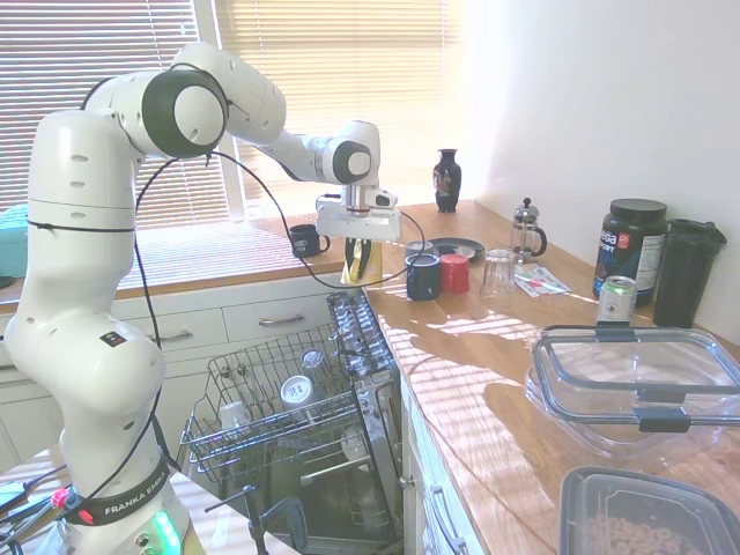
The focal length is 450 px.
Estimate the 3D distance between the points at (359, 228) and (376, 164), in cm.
14.8
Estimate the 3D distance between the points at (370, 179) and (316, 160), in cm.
13.8
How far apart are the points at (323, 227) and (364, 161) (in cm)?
20.3
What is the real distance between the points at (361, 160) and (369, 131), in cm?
7.8
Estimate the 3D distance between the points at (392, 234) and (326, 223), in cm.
15.7
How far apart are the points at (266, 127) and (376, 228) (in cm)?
38.1
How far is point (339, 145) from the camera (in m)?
0.882
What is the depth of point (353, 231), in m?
1.039
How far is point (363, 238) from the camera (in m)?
1.046
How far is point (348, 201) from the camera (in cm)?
99.5
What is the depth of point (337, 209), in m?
1.032
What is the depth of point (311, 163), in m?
0.910
